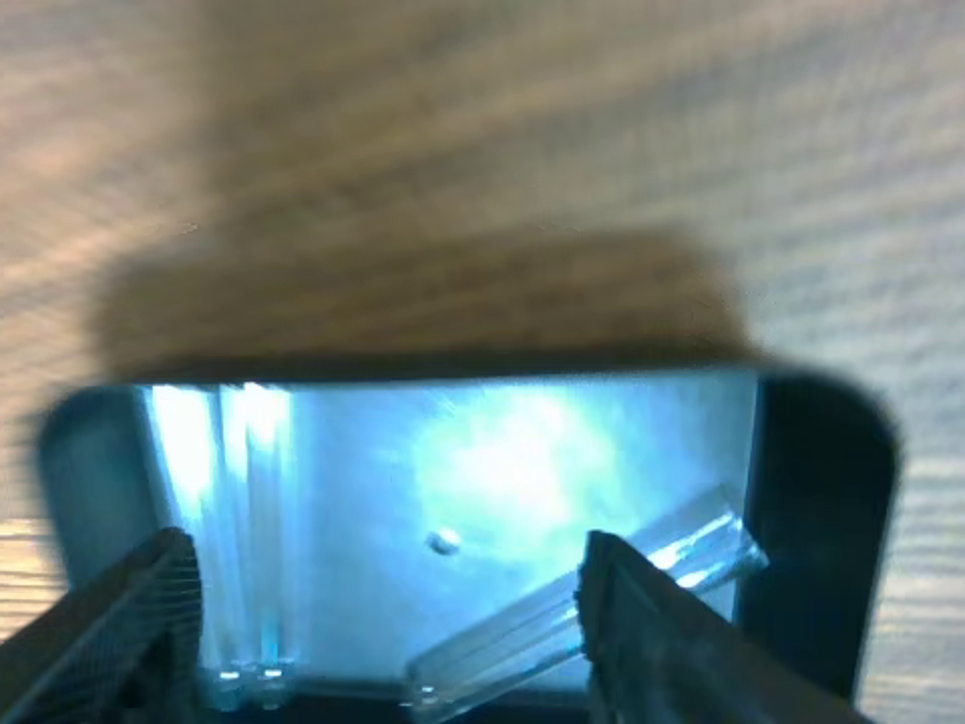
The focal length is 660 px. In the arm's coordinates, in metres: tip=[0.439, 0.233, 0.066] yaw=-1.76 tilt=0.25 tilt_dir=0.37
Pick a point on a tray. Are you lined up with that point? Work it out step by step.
Tray: pixel (825, 525)
Going straight down, the gripper lands at: (433, 397)
Gap right in the image ≈ 0.090 m
Gap up in the image ≈ -0.015 m
Image right, in the arm's axes = (cos(yaw), sin(yaw)) = (cos(-1.76), sin(-1.76)) = (-0.188, -0.982)
Image up, in the arm's axes = (-sin(yaw), cos(yaw)) = (0.982, -0.188)
Move = gap right * image right + gap up * image up = 0.090 * (-0.188, -0.982) + (-0.015) * (0.982, -0.188) = (-0.032, -0.086) m
Target = tip + move = (0.439, 0.233) + (-0.032, -0.086) = (0.407, 0.147) m
Length of the move = sqrt((-0.032)^2 + (-0.086)^2) = 0.092 m
Lined up (within 0.02 m)? 0.092 >= 0.02, so no
